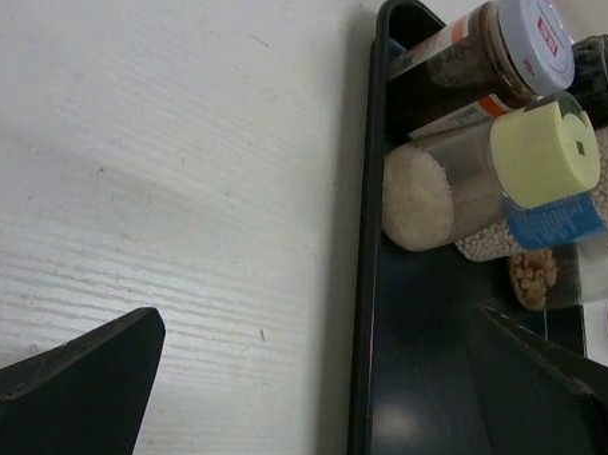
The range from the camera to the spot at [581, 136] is 24 cm.
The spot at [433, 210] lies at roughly 27 cm from the camera.
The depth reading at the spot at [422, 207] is 27 cm.
